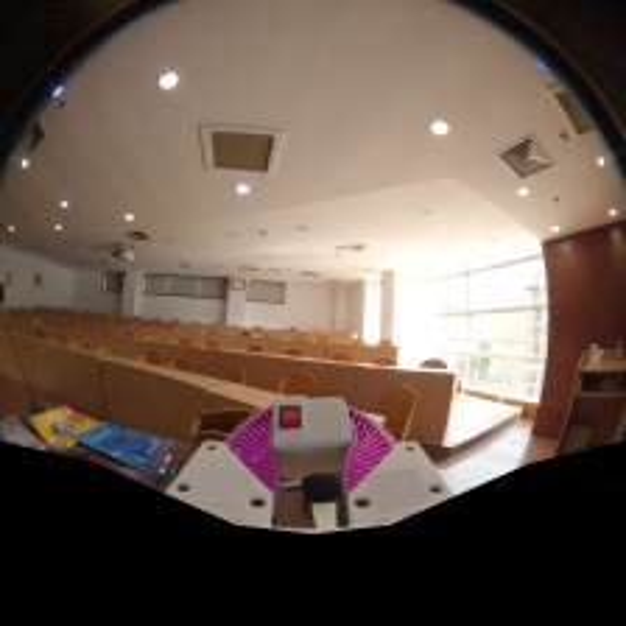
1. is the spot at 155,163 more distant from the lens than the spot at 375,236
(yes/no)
No
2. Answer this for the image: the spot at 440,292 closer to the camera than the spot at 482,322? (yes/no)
No
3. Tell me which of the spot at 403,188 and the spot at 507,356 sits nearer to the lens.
The spot at 403,188
